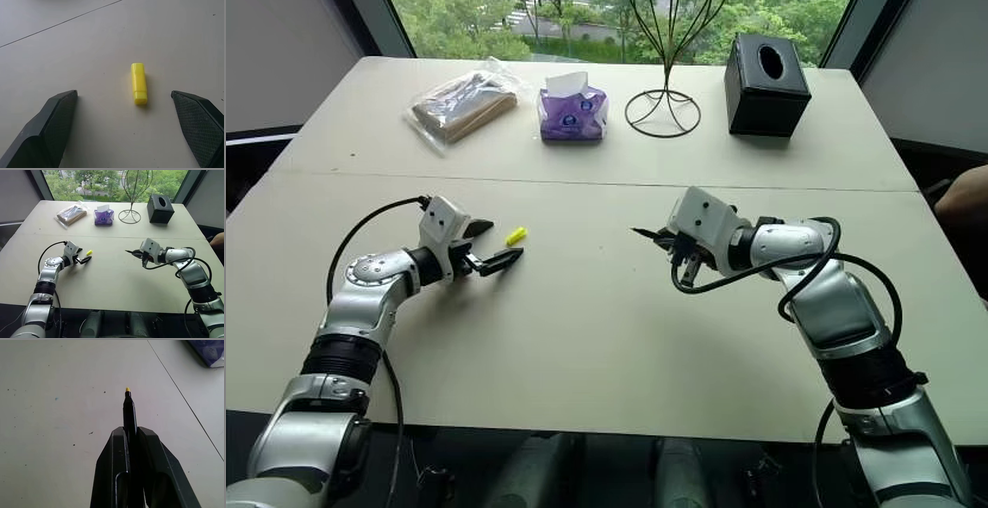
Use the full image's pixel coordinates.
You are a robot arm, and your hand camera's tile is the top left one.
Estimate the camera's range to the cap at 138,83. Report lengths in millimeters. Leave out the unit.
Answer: 95
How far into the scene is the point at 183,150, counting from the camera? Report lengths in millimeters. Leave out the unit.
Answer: 84
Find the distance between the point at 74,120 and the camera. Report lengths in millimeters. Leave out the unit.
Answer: 94
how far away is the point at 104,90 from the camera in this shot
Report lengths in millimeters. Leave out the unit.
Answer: 106
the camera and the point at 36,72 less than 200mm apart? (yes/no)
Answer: Yes
